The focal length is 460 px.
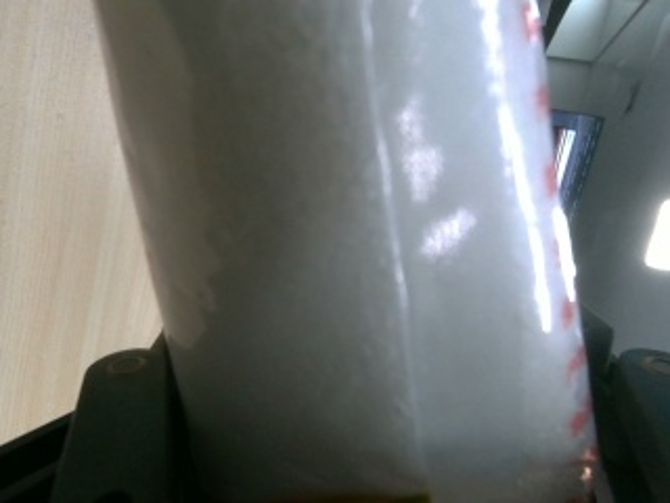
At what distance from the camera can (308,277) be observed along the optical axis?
0.058 metres

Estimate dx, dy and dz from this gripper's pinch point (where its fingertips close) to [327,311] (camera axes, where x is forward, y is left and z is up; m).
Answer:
(-0.054, 0.006, -0.001)

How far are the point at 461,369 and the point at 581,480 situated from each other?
0.024m

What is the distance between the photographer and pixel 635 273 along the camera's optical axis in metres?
2.639

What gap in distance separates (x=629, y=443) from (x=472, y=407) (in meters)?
0.023

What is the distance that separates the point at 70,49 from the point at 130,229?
0.096 m

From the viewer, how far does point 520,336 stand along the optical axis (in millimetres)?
63

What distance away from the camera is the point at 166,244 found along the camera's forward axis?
63 millimetres

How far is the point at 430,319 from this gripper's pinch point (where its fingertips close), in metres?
0.053

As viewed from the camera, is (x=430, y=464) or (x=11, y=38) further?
(x=11, y=38)

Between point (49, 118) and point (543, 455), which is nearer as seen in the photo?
point (543, 455)

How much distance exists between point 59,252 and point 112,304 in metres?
0.053

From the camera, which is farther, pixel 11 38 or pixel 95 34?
pixel 95 34

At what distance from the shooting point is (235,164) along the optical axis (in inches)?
2.20

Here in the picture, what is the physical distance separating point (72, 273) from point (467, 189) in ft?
0.699

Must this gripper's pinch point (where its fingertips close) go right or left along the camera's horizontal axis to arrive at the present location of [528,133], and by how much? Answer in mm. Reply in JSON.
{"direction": "right", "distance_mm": 20}

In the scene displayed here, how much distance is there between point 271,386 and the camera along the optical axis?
0.061 m

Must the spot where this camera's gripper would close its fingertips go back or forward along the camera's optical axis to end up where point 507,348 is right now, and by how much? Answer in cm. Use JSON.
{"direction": "back", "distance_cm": 5.0}

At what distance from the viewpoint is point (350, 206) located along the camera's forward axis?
0.056 meters

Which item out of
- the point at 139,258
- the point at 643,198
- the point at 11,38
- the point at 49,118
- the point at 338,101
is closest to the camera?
the point at 338,101

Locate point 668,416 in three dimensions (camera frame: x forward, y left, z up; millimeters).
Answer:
(62, -45, -22)

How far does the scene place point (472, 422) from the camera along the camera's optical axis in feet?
0.205

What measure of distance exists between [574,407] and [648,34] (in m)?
3.474

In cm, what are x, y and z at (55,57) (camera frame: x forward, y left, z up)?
(17.8, 11.2, 7.8)

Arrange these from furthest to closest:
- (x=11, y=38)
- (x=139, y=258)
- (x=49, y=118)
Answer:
(x=139, y=258), (x=49, y=118), (x=11, y=38)

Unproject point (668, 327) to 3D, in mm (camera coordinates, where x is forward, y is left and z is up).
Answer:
(2468, -1783, -408)

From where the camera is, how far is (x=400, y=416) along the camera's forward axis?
0.061m
